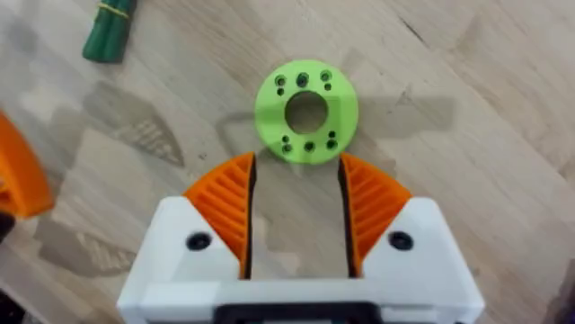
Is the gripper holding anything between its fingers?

No, the gripper's fingers are open with nothing gripped between them.

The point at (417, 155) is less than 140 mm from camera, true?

No.

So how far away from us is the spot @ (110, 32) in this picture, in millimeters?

The spot @ (110, 32) sits 276 mm from the camera.

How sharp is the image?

Somewhat soft and blurry.

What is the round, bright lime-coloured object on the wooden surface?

It is a flat ring-shaped disc with a large hole in the middle and several small holes around it.

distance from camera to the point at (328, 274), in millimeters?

Looking through the camera, the point at (328, 274) is about 316 mm away.

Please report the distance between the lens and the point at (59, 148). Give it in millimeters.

Along the camera's viewing axis, the point at (59, 148) is 308 mm out.

